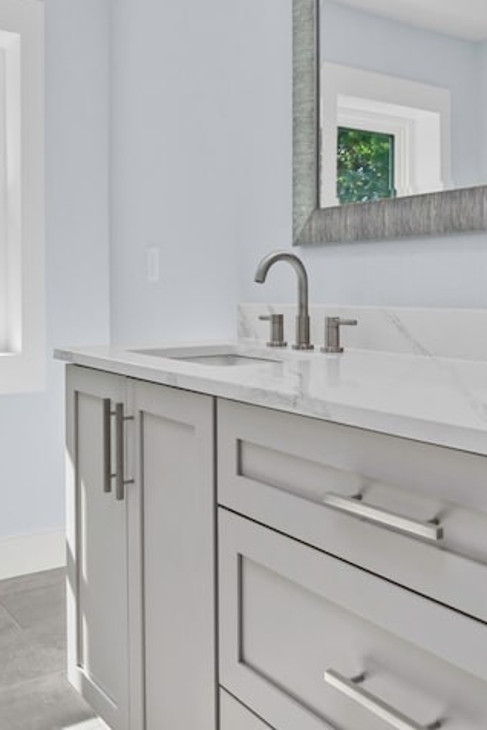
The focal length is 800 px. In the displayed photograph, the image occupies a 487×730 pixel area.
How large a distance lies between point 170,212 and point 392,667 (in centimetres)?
195

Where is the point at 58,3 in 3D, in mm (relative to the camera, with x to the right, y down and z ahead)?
(-712, -1393, 2954)

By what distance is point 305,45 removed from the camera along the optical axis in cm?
196

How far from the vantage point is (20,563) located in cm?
303

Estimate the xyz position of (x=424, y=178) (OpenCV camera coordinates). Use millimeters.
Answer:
(390, -402, 1675)

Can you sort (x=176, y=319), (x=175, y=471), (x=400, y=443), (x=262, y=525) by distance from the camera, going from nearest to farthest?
(x=400, y=443), (x=262, y=525), (x=175, y=471), (x=176, y=319)

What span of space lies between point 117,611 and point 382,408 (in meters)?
1.00

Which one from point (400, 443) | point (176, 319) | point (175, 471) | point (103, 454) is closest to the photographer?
point (400, 443)

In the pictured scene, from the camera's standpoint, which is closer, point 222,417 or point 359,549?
point 359,549

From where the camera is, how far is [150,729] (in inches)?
63.8

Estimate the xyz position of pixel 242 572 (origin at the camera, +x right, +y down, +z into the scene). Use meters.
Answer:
(0.00, 0.33, 1.31)

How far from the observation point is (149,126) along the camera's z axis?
9.22 feet

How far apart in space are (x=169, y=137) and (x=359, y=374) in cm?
158

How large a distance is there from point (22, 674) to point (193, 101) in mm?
1768

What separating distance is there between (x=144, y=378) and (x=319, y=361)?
38 centimetres

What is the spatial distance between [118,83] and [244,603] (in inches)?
90.7

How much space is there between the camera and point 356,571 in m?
1.06

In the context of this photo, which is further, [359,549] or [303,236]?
[303,236]

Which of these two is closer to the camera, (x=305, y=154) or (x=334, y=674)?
(x=334, y=674)

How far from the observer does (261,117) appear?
219 centimetres

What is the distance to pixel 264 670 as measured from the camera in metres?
1.27

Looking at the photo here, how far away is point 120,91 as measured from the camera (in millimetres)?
3003

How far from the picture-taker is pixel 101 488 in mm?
1805
